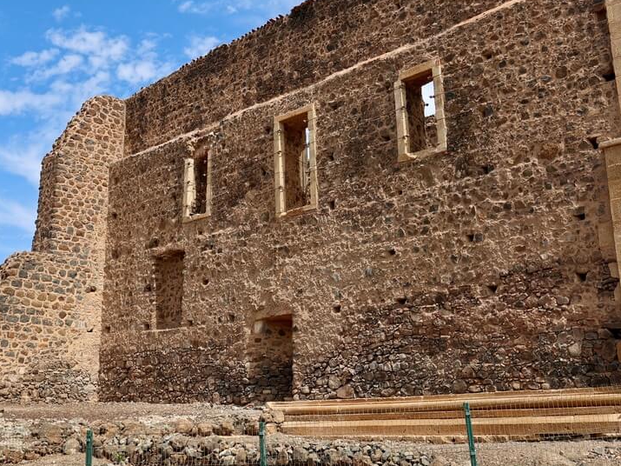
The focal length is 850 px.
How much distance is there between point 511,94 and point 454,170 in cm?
139

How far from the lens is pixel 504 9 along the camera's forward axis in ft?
40.5

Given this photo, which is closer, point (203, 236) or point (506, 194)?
point (506, 194)

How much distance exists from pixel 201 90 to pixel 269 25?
7.54 ft

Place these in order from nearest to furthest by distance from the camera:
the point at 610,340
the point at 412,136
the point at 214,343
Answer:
the point at 610,340 < the point at 412,136 < the point at 214,343

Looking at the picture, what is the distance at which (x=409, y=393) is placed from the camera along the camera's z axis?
12614mm

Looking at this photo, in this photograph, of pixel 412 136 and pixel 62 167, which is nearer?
pixel 412 136

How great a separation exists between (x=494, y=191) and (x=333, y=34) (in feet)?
15.4

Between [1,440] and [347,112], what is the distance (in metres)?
7.26

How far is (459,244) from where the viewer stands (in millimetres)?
12310

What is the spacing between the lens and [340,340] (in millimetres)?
13712

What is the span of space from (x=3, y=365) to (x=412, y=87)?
33.0ft

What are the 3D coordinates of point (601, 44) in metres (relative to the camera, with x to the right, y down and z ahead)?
(3.89, -2.52, 11.19)

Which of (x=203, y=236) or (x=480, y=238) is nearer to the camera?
(x=480, y=238)

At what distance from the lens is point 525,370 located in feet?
37.4

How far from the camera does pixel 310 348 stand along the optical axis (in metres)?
14.1

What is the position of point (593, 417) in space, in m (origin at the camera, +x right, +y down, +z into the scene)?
(3.22, 2.08, 9.95)

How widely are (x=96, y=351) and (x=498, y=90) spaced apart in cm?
1092

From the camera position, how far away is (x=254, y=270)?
15385 millimetres

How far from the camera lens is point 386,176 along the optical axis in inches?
530

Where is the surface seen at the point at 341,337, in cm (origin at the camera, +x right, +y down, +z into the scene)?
(50, 164, 1370)

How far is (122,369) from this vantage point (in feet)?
59.4

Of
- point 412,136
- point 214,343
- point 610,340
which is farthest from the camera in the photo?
point 214,343
